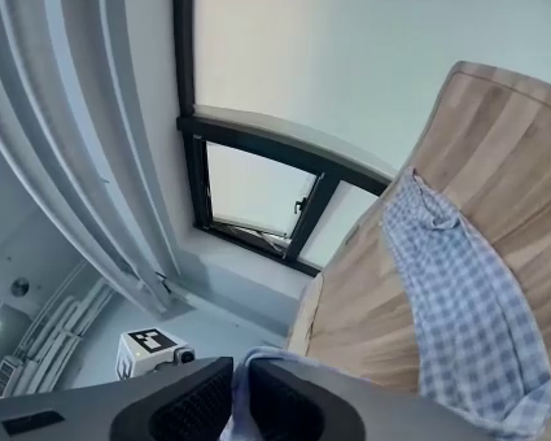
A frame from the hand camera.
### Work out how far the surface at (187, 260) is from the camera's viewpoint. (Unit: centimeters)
168 centimeters

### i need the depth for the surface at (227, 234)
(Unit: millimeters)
1671 millimeters

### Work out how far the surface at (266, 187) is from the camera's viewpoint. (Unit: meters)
1.40 meters

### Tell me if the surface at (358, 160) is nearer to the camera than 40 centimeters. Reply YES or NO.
NO

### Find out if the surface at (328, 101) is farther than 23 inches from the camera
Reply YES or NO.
YES

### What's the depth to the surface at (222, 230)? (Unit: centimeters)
168 centimeters

